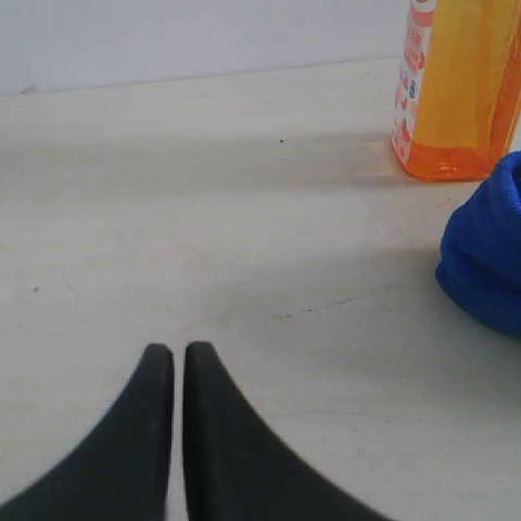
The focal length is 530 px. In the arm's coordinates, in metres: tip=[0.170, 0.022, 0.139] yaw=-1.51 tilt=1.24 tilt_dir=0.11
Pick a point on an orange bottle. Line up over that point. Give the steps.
Orange bottle: at (458, 85)
Where the gripper would land: below the image
Offset right in the image ≈ 0.192 m
Offset up in the image ≈ 0.296 m
Image right, in the arm's axes = (cos(yaw), sin(yaw)) = (cos(-1.51), sin(-1.51)) = (0.061, -0.998)
Image up, in the arm's axes = (-sin(yaw), cos(yaw)) = (0.998, 0.061)
Move = offset right × image right + offset up × image up = 0.192 × (0.061, -0.998) + 0.296 × (0.998, 0.061) = (0.307, -0.174) m
Target = tip + move = (0.170, 0.022) + (0.307, -0.174) = (0.477, -0.152) m
Length of the move = √(0.307² + (-0.174)²) = 0.353 m
Lined up before the move (within 0.02 m)? 0.353 ≥ 0.02, so no
